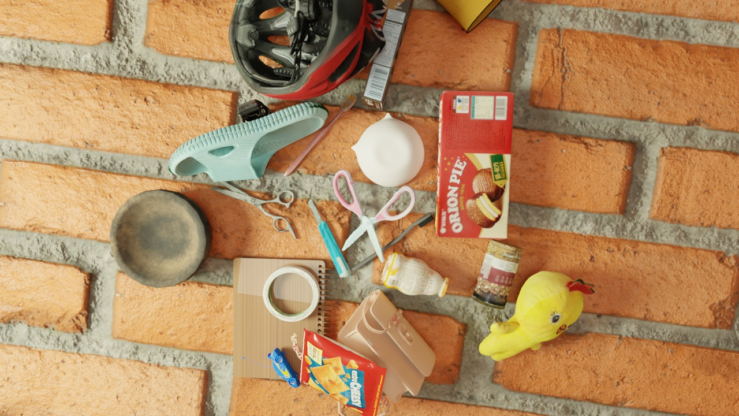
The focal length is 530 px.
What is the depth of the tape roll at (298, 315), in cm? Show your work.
Opposite edges: (262, 293), (320, 293)
Actual size across the view: about 9.8 cm
Size in pixels = 320 - 262 = 58 px
Depth = focal length * actual size / size in pixels = 530 * 9.8 / 58 = 89.6 cm
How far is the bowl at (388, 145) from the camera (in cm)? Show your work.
Opposite edges: (370, 125), (410, 180)
Actual size across the view: about 11.3 cm
Size in pixels = sqrt((410 - 370)^2 + (180 - 125)^2) = 68 px
Depth = focal length * actual size / size in pixels = 530 * 11.3 / 68 = 88.1 cm
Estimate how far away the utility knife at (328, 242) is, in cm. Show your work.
Opposite edges: (309, 199), (346, 277)
Actual size across the view: about 14.8 cm
Size in pixels = sqrt((346 - 309)^2 + (277 - 199)^2) = 86 px
Depth = focal length * actual size / size in pixels = 530 * 14.8 / 86 = 91.2 cm
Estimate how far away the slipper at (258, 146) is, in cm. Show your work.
Opposite edges: (168, 166), (328, 115)
Actual size across the view: about 27.0 cm
Size in pixels = sqrt((328 - 168)^2 + (166 - 115)^2) = 168 px
Depth = focal length * actual size / size in pixels = 530 * 27.0 / 168 = 85.2 cm
